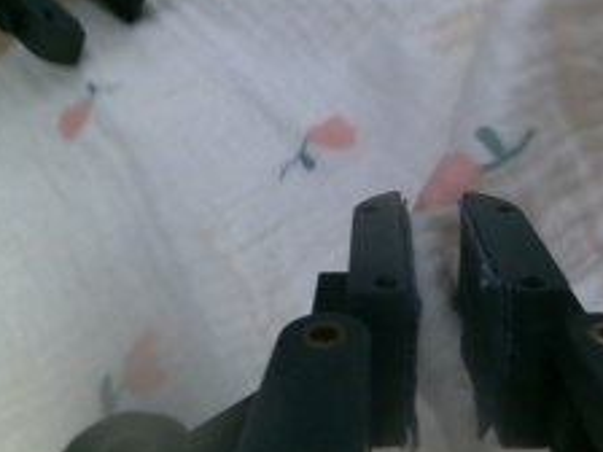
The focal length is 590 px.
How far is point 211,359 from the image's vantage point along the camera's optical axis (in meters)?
0.152

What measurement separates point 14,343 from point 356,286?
13.3cm

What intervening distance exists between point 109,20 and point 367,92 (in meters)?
0.121

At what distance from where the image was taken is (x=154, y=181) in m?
0.193

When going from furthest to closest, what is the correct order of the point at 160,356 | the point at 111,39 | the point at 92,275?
the point at 111,39 → the point at 92,275 → the point at 160,356

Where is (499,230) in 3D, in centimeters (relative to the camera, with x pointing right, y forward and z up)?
(3.1, 8.9, -0.1)

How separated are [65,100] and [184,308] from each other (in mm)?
106

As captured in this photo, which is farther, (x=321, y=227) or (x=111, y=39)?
(x=111, y=39)

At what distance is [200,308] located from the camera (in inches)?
6.56

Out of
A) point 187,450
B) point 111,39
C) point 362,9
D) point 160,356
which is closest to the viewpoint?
point 187,450

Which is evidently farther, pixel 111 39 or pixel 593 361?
pixel 111 39

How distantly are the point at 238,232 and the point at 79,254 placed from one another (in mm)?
50

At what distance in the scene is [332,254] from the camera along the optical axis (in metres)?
0.161

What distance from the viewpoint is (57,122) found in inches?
8.78

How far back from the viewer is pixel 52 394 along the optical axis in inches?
6.24

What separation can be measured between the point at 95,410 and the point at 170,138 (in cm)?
9.0

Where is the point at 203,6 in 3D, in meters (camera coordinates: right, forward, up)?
(-0.038, 0.235, 0.087)

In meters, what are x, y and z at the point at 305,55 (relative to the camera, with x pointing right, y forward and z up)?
(0.002, 0.206, 0.060)

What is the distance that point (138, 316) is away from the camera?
171mm

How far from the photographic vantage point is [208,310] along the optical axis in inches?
6.49

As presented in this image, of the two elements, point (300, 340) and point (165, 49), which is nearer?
point (300, 340)

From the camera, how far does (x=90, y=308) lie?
17.7 centimetres

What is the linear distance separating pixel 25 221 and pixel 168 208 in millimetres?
50
